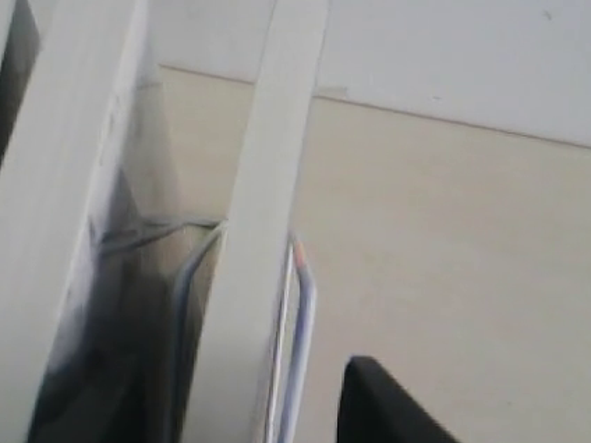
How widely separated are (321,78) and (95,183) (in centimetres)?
27.4

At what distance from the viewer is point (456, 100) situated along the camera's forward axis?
0.377 meters

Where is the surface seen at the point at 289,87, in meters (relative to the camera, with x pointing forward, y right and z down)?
(0.125, -0.001, -0.024)

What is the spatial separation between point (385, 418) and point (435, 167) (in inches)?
11.57

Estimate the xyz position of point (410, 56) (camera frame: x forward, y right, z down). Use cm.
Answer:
(35.1, 5.7, -8.3)

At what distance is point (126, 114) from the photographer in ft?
0.458

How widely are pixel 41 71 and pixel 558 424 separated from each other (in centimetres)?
28.6

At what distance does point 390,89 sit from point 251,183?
27.7 centimetres

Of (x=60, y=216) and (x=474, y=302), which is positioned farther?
(x=474, y=302)

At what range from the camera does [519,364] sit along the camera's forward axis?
1.103ft

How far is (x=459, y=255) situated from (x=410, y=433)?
0.274 meters

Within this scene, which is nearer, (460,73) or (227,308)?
(227,308)

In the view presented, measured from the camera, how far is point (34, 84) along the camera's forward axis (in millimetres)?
128

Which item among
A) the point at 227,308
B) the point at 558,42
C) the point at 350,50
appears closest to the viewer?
the point at 227,308

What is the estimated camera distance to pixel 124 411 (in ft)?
0.312

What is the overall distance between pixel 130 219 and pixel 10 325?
0.052m

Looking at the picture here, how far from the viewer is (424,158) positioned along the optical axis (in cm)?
37.9

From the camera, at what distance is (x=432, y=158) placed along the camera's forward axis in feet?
1.245

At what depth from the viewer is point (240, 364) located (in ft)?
0.339

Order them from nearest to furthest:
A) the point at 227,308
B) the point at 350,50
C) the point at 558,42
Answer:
1. the point at 227,308
2. the point at 558,42
3. the point at 350,50

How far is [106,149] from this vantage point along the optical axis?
126 mm

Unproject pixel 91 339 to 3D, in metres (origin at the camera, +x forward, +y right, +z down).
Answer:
(0.126, -0.038, 0.022)

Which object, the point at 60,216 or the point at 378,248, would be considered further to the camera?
the point at 378,248
